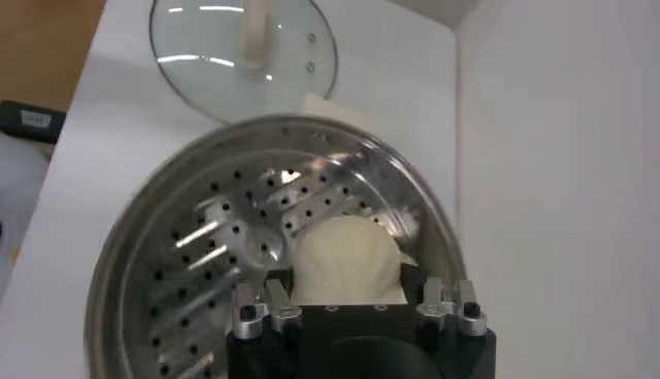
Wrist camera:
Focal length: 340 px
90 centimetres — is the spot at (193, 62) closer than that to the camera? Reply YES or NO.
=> YES
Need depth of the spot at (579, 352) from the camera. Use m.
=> approximately 0.397 metres
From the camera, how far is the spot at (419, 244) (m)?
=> approximately 0.360 metres
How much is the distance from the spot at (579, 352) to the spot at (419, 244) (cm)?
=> approximately 24.3 centimetres
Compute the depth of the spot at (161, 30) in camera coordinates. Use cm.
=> approximately 49.7 centimetres
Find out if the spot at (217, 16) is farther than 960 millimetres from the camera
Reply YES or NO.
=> NO
